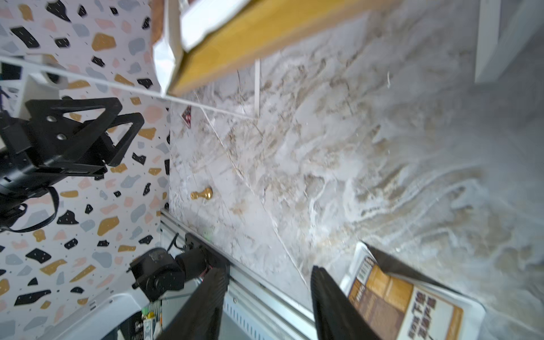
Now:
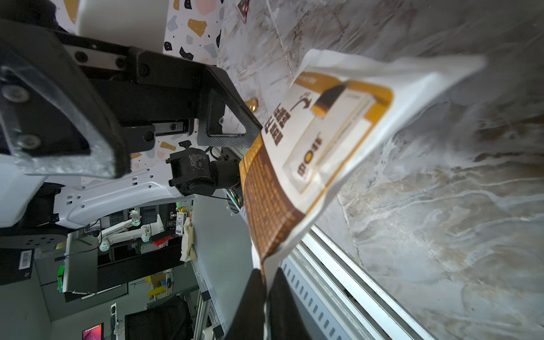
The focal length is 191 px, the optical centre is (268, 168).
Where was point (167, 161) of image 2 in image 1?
[128, 269]
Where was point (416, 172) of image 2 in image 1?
[334, 229]
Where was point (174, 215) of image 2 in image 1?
[140, 325]
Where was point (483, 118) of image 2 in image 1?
[355, 188]
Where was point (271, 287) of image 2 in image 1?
moved
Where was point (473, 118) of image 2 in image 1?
[350, 188]
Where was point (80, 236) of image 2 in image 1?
out of view
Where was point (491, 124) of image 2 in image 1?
[360, 191]
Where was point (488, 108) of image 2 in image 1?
[355, 181]
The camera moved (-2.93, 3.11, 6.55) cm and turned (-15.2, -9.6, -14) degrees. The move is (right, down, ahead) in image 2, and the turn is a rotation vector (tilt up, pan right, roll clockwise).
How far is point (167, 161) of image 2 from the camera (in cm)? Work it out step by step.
Same point in image 1: (128, 269)
Lens distortion: small, but non-square pixels can throw off triangulation
Estimated depth ≈ 36.7 cm
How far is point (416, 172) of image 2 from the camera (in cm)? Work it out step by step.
Same point in image 1: (334, 229)
Lens distortion: small
Corrected for the turn = (334, 229) rotated by (15.2, 9.6, 14) degrees = (356, 197)
Disparity in x = 356 − 416 = -60 px
Pixels from centre = 356 − 268 = 88 px
Depth = (focal length × move right − pixels from centre × move ahead) / disparity = (191 × (-2.93) − 88 × 6.55) / (-60) = (-559.63 − 576.4) / (-60) = -1136.03 / (-60) = 18.9 cm
